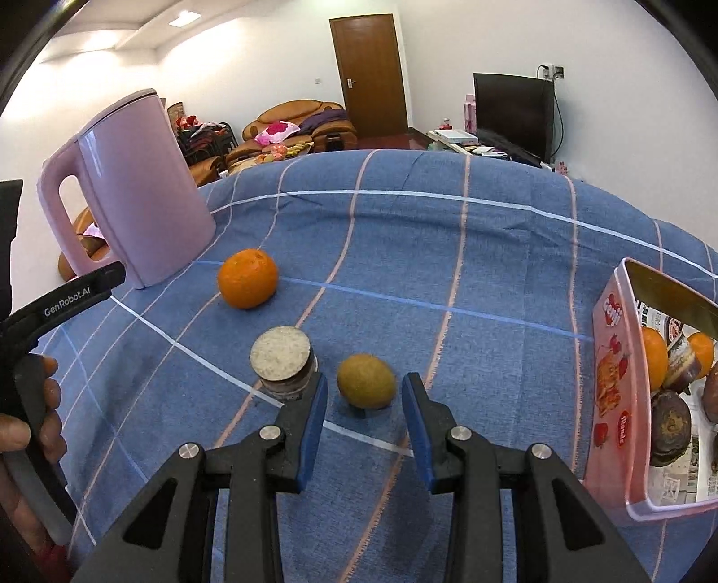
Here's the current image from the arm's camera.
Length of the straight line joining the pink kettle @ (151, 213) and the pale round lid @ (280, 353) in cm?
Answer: 23.3
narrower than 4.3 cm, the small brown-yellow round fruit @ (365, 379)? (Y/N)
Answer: Y
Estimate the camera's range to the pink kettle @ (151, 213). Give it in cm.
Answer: 21.4
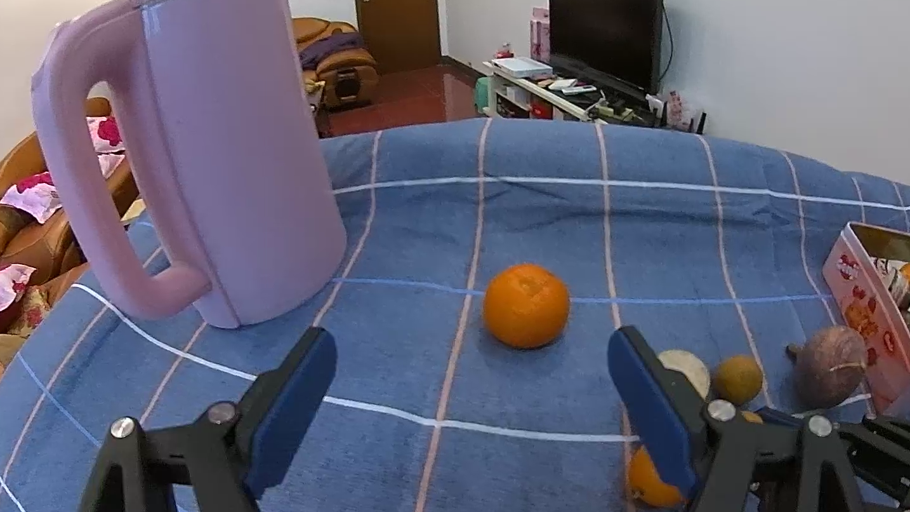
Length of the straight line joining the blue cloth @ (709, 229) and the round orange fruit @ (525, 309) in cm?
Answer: 16.1
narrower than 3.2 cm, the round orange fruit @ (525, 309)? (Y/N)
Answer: N
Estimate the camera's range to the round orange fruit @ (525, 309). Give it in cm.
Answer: 18.9
